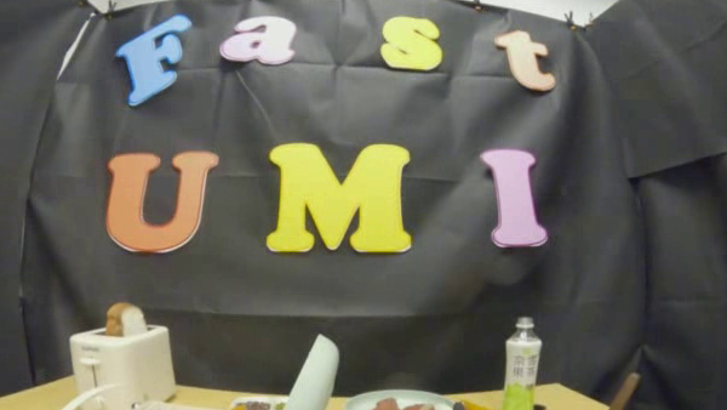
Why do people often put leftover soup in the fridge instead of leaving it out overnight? The cold slows the growth of bacteria, so the soup stays safe to eat for longer.
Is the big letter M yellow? Yes, it's yellow.
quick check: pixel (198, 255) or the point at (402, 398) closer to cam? the point at (402, 398)
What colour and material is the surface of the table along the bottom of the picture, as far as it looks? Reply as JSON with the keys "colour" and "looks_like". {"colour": "light brown", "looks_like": "wood"}
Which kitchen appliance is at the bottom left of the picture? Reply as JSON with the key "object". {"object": "toaster"}
